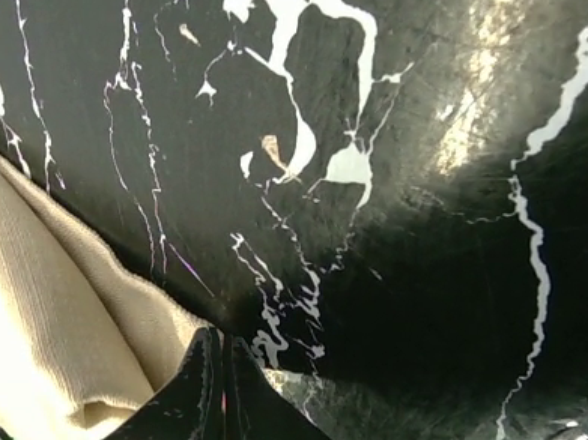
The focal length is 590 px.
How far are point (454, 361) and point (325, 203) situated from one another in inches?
1.42

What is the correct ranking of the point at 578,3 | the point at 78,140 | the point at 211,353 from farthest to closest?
the point at 78,140 > the point at 211,353 > the point at 578,3

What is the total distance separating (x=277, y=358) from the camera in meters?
0.14

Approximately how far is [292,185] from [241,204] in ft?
0.05

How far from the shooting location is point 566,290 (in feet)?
0.28

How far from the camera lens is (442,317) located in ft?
0.34

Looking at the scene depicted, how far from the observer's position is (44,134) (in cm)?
16.6

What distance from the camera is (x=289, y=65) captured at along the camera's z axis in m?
0.10

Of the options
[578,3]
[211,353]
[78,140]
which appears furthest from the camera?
[78,140]

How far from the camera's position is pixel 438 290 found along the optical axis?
0.332 feet

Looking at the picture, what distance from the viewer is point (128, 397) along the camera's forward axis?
16.2 centimetres

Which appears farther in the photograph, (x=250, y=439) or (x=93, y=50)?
(x=93, y=50)

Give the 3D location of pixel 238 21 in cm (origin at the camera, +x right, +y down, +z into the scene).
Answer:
(-1.0, -3.4, 10.4)

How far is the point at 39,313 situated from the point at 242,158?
0.09 metres

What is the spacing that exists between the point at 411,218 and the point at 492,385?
3.2 centimetres

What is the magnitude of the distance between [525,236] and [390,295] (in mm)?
28

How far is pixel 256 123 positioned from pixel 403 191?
0.03 m

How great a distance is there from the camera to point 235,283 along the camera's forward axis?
137 mm

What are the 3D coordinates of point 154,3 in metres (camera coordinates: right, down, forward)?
(-0.027, -0.042, 0.115)

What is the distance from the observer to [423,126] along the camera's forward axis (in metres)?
0.09

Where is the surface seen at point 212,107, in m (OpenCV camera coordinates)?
(-0.016, -0.022, 0.117)

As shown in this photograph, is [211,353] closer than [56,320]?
Yes
